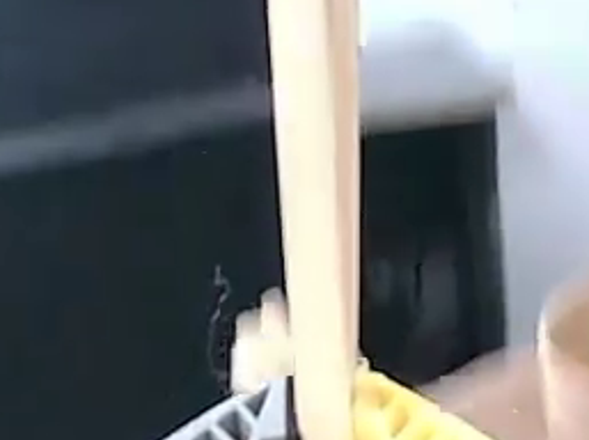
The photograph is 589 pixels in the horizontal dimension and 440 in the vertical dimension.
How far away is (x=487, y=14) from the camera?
4.771 ft

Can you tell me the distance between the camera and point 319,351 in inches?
4.59

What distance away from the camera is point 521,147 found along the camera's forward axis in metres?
1.507

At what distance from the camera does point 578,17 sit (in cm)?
129.3

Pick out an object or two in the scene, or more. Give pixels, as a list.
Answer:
- held chopsticks (312,184)
